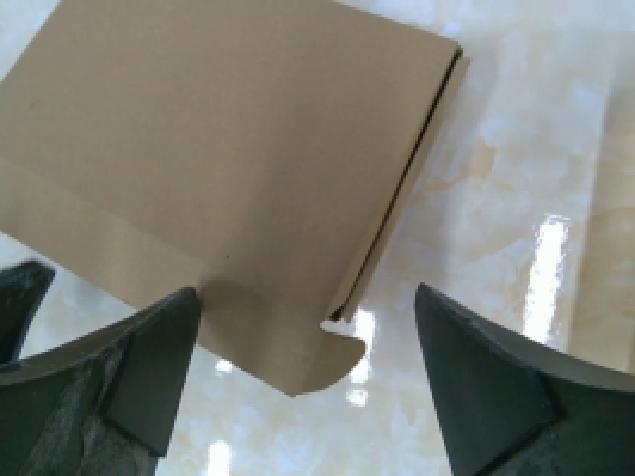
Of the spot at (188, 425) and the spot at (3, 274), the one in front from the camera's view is the spot at (3, 274).
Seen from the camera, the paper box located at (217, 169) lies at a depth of 6.4 inches.
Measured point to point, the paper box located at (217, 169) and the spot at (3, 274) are 4.6 inches apart.
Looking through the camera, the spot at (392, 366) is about 8.5 inches away.
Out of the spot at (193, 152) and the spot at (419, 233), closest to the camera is the spot at (193, 152).
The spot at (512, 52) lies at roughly 7.3 inches from the camera.
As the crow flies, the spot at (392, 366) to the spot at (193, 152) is 6.0 inches.
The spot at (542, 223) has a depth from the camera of 7.4 inches.
